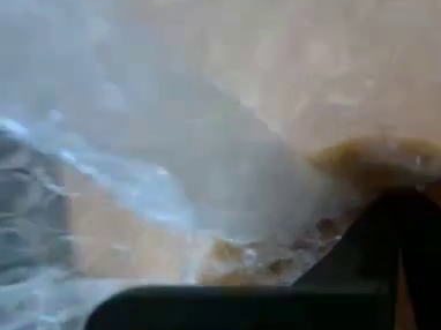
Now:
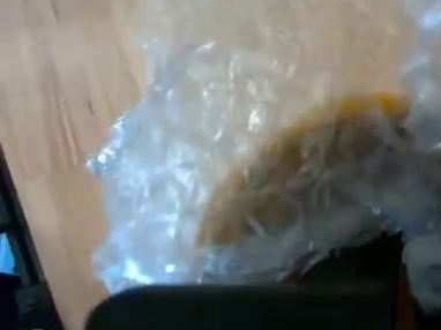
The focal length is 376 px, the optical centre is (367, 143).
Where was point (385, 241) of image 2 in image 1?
on the gripper
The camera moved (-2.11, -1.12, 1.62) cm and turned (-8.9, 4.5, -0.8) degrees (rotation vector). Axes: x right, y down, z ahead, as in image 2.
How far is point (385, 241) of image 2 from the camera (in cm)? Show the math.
Same point in image 1: it moves with the camera, so can't triangulate
Depth ≈ 7.1 cm
